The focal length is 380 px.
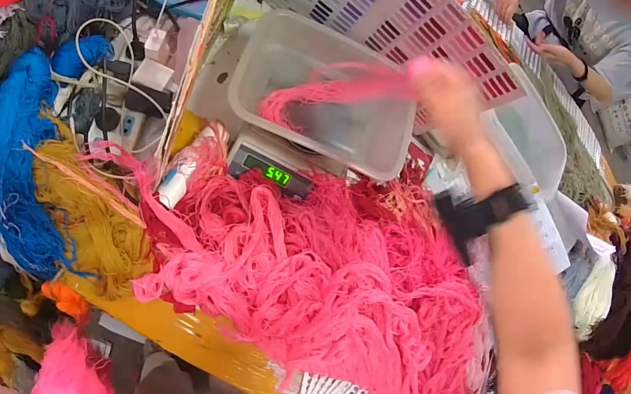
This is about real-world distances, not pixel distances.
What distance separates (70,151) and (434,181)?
67.4 centimetres

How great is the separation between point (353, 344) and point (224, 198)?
1.025 ft

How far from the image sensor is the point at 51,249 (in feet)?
1.416

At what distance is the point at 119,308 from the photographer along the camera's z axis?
1.655ft

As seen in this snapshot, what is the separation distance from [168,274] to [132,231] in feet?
0.287

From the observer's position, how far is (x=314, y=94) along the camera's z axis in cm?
58.1

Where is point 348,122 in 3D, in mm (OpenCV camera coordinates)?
(57, -123, 615)

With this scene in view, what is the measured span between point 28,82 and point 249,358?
1.853 feet

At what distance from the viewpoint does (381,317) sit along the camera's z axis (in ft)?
1.945

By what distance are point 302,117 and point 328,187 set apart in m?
0.122

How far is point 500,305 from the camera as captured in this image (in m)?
0.304

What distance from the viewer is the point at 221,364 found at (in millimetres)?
571

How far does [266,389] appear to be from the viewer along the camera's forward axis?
1.952 feet

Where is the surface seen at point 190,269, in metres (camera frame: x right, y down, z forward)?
(-0.184, 0.108, 0.528)

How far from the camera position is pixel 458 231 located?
0.327 metres

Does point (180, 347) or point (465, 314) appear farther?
point (465, 314)

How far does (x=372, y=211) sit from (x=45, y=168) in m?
0.514

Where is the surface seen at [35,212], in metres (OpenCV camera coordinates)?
(-0.390, 0.020, 0.419)

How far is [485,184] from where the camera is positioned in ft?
1.127
